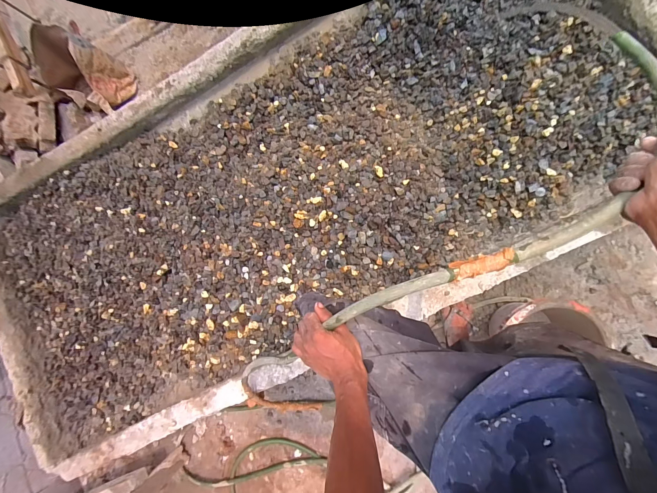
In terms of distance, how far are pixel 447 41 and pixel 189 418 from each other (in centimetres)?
147.3

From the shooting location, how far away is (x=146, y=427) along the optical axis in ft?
3.447

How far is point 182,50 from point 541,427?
172.3 cm

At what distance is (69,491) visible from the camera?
120.3 centimetres

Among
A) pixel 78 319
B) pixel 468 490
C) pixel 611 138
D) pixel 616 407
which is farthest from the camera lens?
pixel 78 319

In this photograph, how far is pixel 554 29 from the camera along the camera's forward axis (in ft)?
2.909

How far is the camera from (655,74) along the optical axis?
41.0 centimetres

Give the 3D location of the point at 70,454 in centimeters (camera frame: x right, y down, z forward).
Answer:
(-94.4, 76.2, 110.9)

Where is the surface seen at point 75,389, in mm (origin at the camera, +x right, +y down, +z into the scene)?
(-953, 540, 1144)

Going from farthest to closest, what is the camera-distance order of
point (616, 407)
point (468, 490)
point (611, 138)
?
point (611, 138) → point (468, 490) → point (616, 407)

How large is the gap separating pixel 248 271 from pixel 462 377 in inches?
31.41

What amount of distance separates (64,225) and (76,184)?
6.53 inches

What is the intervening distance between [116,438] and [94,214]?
81.5 centimetres

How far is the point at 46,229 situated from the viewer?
114.7 centimetres

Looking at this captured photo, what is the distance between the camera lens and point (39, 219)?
1.160 meters

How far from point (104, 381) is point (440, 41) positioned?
1.646m

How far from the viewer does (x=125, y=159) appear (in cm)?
112.8

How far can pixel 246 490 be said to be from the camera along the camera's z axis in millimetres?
1185

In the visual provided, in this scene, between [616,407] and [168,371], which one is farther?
[168,371]

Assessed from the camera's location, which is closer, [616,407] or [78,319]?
[616,407]

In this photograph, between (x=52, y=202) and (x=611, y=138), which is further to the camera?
(x=52, y=202)

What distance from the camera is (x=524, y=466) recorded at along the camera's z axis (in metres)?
0.345

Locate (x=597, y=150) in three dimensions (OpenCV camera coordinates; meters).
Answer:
(0.742, -0.263, 0.835)
